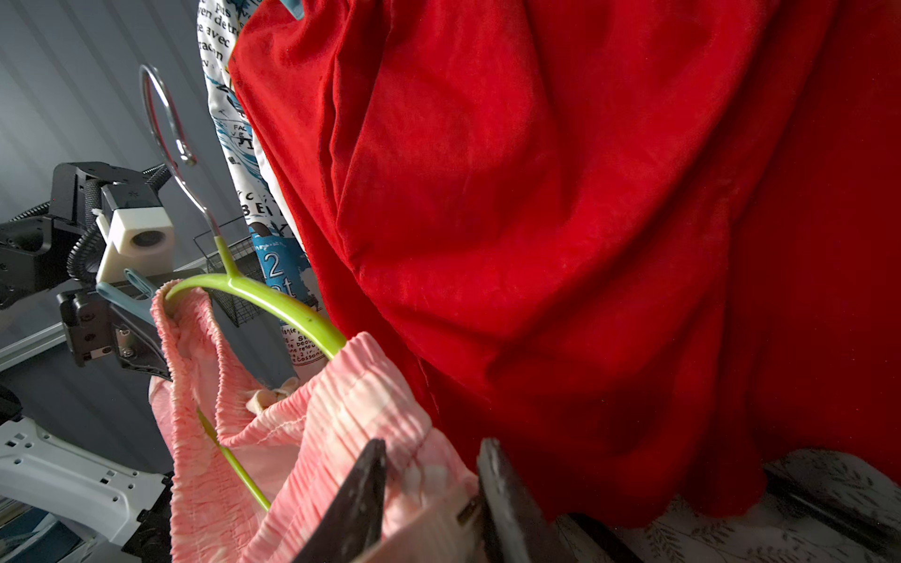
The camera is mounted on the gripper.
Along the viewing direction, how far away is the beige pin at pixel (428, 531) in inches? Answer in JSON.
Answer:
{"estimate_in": 2.7}
